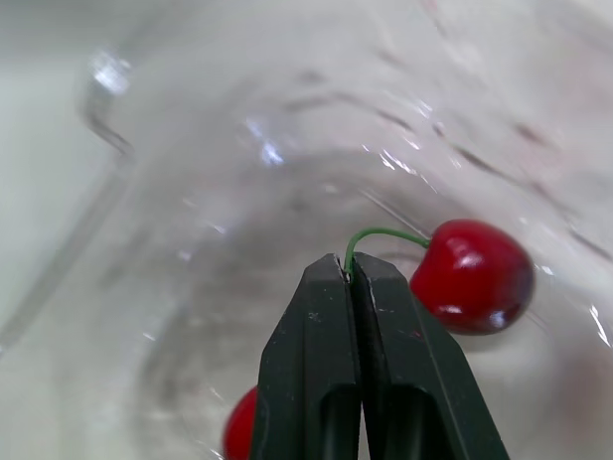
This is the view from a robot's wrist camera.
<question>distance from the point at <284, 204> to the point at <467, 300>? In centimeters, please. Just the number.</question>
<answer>7.1</answer>
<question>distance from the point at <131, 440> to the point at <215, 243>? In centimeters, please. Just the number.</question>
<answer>7.6</answer>
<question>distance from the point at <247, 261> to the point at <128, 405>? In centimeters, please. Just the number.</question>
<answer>6.7</answer>
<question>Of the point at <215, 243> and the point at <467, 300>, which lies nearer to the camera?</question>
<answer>point at <467, 300></answer>
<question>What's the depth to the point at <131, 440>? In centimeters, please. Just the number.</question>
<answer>13.7</answer>
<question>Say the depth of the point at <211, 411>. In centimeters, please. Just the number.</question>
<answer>13.6</answer>
